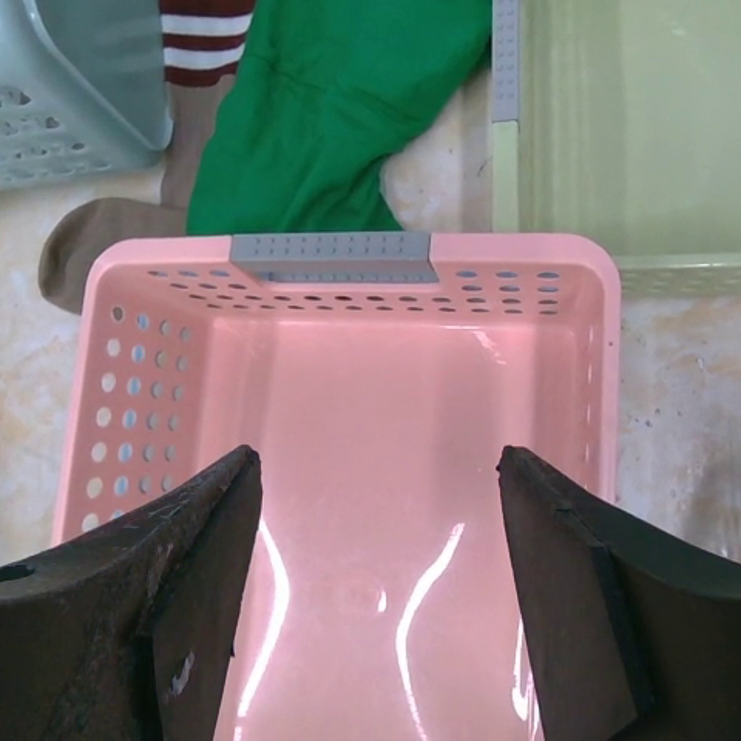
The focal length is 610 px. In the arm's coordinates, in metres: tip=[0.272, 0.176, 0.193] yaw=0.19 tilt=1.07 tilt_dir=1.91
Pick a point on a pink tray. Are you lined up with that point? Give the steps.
Pink tray: pixel (378, 397)
Going straight down, the gripper lands at: (465, 472)
Gap right in the image ≈ -0.043 m
Gap up in the image ≈ 0.037 m
Image right, in the arm's axes = (cos(yaw), sin(yaw)) = (cos(0.19), sin(0.19)) = (0.982, 0.189)
Image up, in the arm's axes = (-sin(yaw), cos(yaw)) = (-0.189, 0.982)
Move = gap right * image right + gap up * image up = -0.043 * (0.982, 0.189) + 0.037 * (-0.189, 0.982) = (-0.049, 0.028) m
Goal = tip + move = (0.272, 0.176) + (-0.049, 0.028) = (0.223, 0.204) m
Distance to move = sqrt((-0.049)^2 + 0.028^2) = 0.056 m
Lined up (within 0.02 m)? 0.056 >= 0.02, so no
